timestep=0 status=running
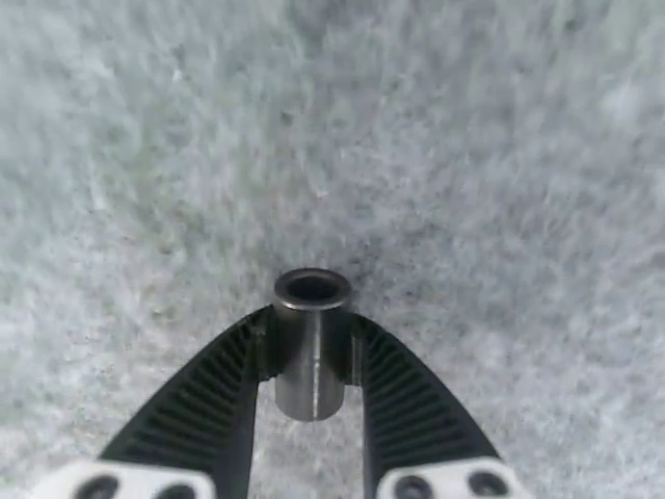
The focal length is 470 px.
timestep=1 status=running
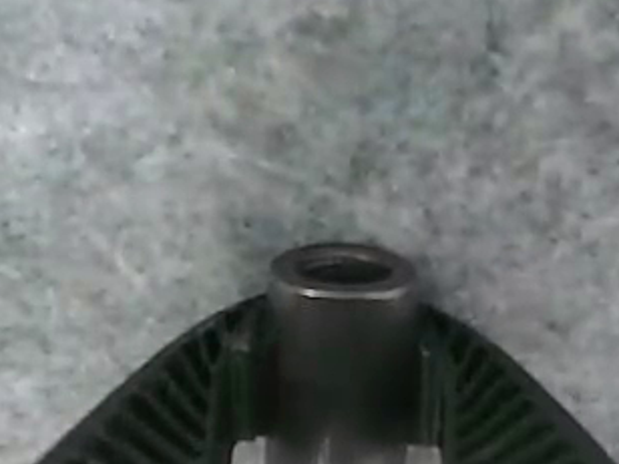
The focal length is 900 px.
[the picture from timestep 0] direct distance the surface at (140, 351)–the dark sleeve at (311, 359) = 6 cm
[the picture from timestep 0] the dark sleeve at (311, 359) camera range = 11 cm
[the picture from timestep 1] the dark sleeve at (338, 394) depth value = 11 cm
